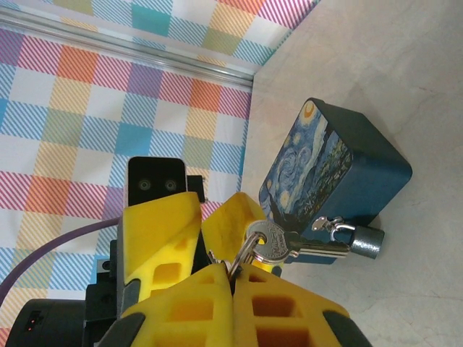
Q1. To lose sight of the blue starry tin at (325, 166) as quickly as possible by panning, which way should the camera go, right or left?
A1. Left.

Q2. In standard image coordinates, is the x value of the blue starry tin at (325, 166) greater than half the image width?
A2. Yes.

